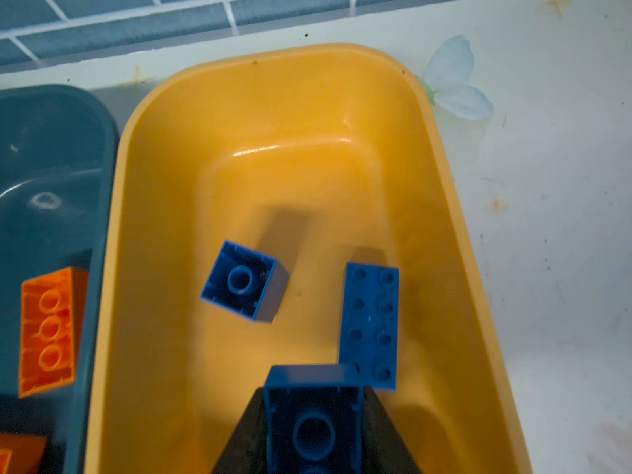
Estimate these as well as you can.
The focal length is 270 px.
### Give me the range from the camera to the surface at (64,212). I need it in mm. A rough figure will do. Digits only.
200

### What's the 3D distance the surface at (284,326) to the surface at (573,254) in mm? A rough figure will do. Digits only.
196

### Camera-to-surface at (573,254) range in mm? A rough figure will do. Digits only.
181

